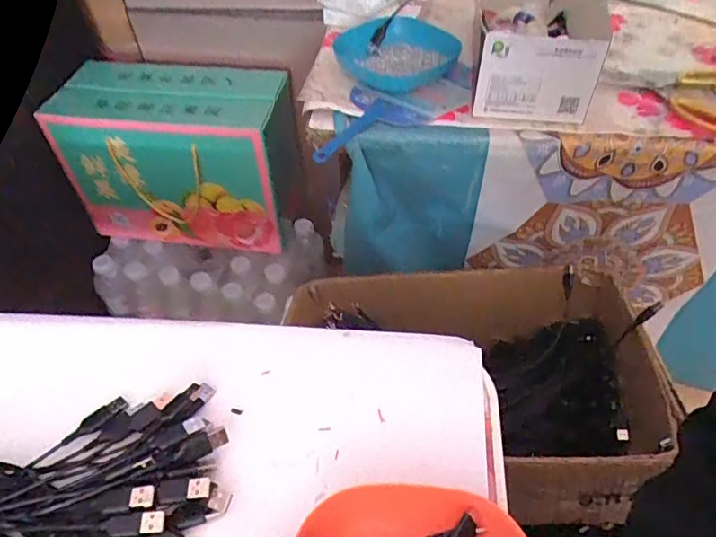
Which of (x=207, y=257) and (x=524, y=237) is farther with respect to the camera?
(x=207, y=257)

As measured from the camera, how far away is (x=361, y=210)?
2.226ft

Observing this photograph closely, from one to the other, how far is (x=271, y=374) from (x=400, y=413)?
103 mm

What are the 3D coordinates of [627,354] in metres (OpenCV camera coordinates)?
(0.334, 0.106, 0.659)

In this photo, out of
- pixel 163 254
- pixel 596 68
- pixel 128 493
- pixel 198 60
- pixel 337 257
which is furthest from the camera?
pixel 337 257

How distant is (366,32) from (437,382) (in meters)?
0.451

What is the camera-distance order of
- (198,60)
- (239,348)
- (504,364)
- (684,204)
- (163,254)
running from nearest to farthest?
(239,348)
(684,204)
(504,364)
(198,60)
(163,254)

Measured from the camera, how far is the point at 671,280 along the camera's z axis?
0.714 m

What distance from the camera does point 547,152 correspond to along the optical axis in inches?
22.20

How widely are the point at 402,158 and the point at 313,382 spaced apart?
283 millimetres

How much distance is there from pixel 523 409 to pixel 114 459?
47.7 cm

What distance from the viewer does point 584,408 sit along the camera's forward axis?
2.172 feet

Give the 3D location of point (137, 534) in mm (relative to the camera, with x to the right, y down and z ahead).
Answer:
(-134, 161, 322)

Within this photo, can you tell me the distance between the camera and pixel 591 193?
0.609 meters

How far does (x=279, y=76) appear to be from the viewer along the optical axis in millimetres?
756

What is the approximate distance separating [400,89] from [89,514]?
49.1 centimetres

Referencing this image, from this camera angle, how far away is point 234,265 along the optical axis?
86.5 centimetres

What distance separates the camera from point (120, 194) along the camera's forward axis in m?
0.811

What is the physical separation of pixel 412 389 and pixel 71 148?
0.634 meters

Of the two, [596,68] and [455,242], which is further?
[455,242]

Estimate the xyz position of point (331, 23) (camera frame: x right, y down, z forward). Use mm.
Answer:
(-35, -314, 683)

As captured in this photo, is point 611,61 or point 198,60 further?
point 198,60

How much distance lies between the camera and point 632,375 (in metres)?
0.657
